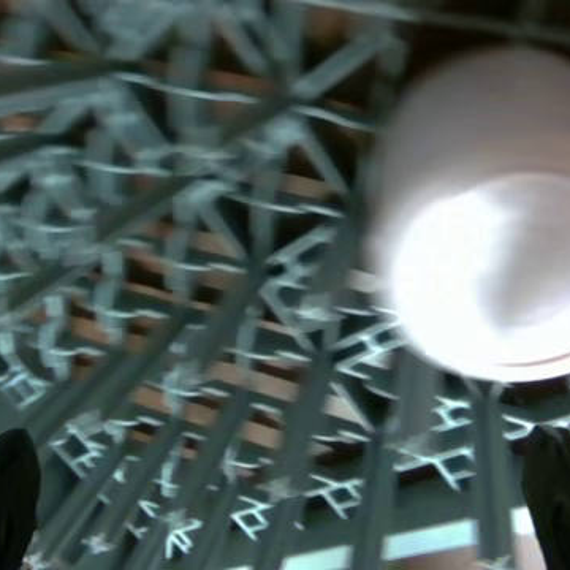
[request] What lateral offset do the fingertips have to make up to be aligned with the white cup?
[reply] 0.05 meters right
[request] After going 0.062 meters forward, am I still short of the white cup? True or false?
[reply] false
[request] From the camera's perspective on the wrist, up or down to point at the white cup?
[reply] up
